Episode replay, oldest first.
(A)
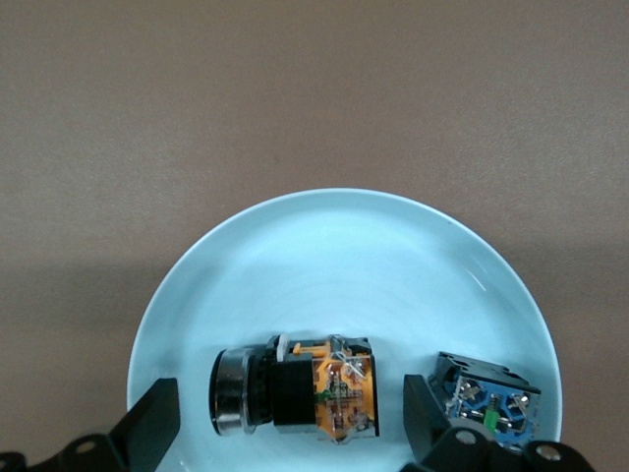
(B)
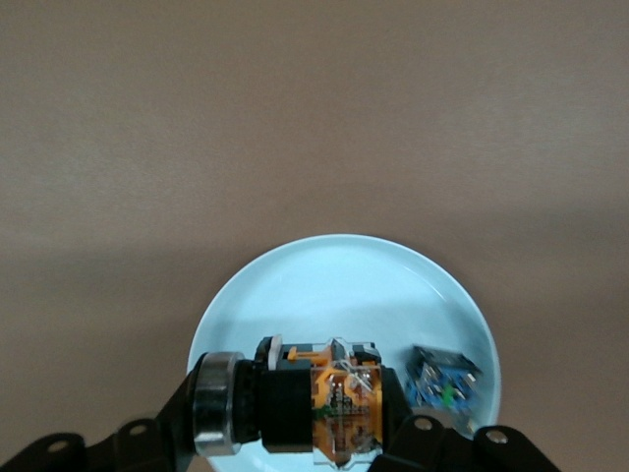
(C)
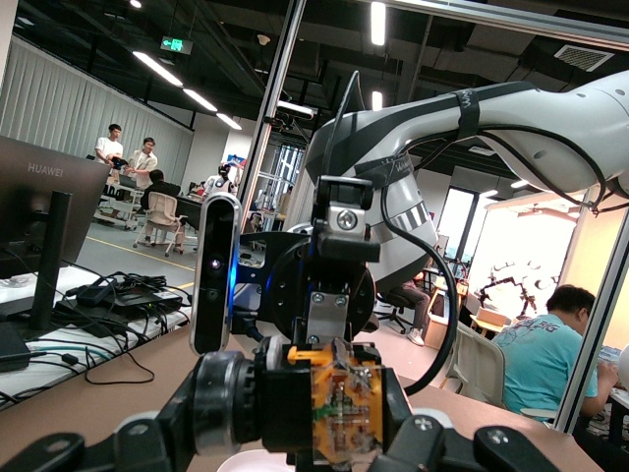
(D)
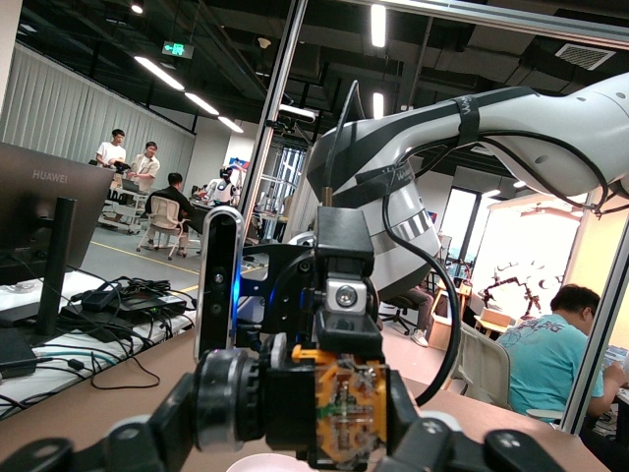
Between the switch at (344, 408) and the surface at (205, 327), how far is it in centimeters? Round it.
15 centimetres
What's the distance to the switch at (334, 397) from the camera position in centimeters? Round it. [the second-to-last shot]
13 centimetres
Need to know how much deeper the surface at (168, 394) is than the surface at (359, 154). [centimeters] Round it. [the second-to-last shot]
40 centimetres
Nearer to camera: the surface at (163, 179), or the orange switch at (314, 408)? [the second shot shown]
the orange switch at (314, 408)
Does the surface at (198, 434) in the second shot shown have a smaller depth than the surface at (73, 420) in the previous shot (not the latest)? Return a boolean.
true
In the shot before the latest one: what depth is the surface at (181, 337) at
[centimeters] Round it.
109 centimetres
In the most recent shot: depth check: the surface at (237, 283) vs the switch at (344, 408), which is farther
the surface at (237, 283)
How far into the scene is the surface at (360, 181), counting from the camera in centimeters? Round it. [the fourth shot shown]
42 centimetres
